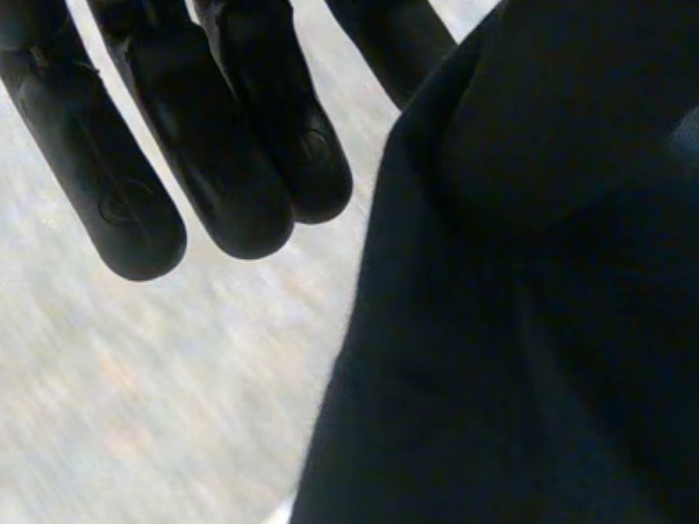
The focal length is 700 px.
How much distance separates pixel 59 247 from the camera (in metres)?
0.579

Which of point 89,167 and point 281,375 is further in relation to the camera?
point 281,375

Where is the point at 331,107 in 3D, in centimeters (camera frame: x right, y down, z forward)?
(-1.6, -14.2, 64.2)

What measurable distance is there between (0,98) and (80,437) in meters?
0.292

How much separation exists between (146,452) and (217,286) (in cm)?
15.8

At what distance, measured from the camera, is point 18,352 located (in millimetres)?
573

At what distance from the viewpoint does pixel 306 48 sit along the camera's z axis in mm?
633

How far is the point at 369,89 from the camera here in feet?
2.135

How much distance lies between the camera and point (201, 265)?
61.3cm

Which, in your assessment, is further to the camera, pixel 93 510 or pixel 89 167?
pixel 93 510

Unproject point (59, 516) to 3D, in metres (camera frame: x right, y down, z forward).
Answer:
(-0.249, 0.219, 0.588)

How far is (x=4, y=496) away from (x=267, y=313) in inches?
10.62

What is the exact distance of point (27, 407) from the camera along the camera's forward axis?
57.7 cm

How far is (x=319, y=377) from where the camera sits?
2.128 feet

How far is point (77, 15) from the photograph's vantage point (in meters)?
0.578

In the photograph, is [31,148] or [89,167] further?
[31,148]

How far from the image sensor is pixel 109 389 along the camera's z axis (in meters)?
0.595

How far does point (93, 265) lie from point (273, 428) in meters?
0.216

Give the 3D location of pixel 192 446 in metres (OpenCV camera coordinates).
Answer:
(-0.139, 0.165, 0.617)

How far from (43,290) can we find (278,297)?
7.88 inches
